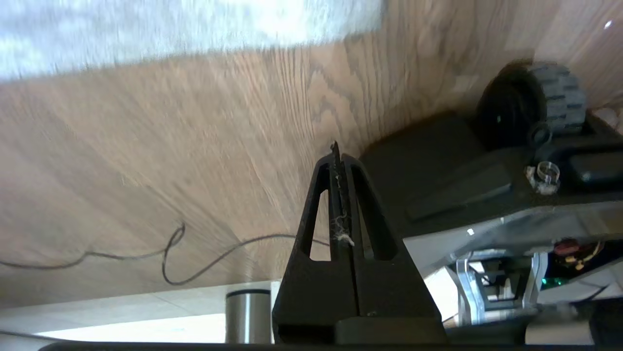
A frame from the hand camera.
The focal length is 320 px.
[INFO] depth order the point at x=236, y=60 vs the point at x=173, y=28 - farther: point at x=236, y=60
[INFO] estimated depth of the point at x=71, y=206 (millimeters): 708
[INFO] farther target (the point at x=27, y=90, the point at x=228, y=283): point at x=228, y=283
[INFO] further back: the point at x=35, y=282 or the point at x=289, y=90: point at x=35, y=282
